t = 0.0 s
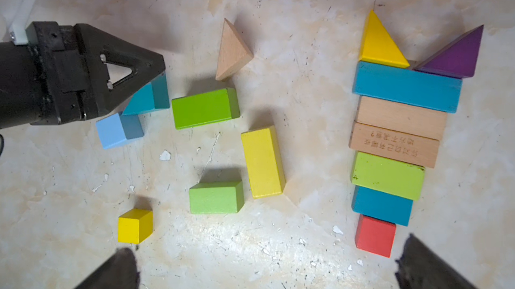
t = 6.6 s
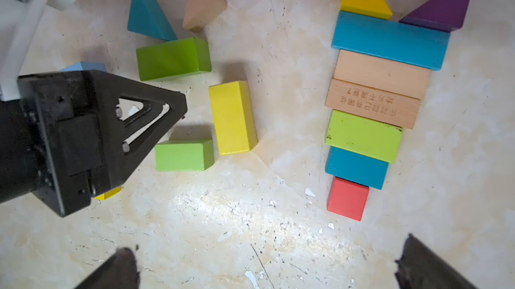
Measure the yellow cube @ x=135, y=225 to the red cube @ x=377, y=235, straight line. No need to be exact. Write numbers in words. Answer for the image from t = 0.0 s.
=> Two hundred forty-five millimetres
